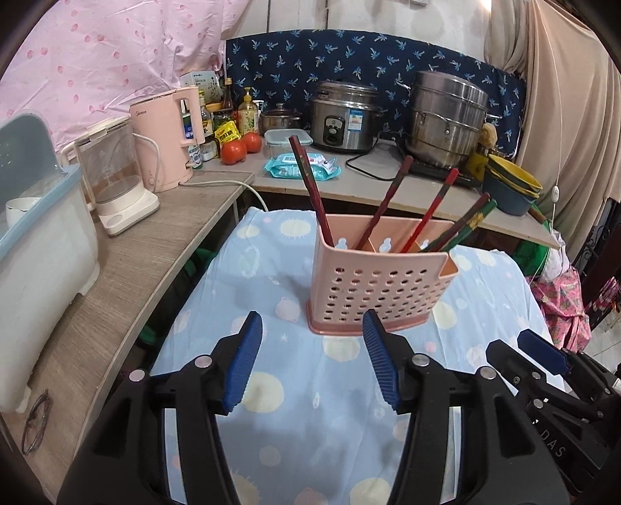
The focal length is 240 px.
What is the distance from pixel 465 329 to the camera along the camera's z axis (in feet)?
1.011

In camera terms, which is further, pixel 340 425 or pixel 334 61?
pixel 334 61

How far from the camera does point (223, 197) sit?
472 millimetres

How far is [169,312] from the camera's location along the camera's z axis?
1.028 ft

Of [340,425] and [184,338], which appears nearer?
[340,425]

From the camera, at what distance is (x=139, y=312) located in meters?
0.246

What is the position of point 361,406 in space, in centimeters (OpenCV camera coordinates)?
(5.8, 17.8, 22.8)

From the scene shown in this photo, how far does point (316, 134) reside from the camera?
768 millimetres

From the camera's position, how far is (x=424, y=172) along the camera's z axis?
68.0cm

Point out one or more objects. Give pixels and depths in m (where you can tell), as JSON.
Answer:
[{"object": "blender jug", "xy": [116, 175], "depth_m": 0.342}, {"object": "pink kettle", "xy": [167, 136], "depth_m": 0.430}, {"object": "pink perforated utensil holder", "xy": [378, 285], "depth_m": 0.243}, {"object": "back shelf", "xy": [388, 186]}, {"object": "blue spotted tablecloth", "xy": [271, 419], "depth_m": 0.212}, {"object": "steel steamer", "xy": [446, 120], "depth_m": 0.551}]

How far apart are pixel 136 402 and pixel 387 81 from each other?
3.737ft

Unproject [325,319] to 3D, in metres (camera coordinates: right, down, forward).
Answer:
(0.017, 0.082, 0.286)

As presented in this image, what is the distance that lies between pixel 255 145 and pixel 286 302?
0.622m

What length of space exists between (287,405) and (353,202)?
0.467 metres

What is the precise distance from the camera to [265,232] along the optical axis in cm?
44.7

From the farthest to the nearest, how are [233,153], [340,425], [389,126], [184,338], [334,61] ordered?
1. [389,126]
2. [334,61]
3. [233,153]
4. [184,338]
5. [340,425]

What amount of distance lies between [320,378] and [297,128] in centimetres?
93.1

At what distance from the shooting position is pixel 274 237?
1.433ft
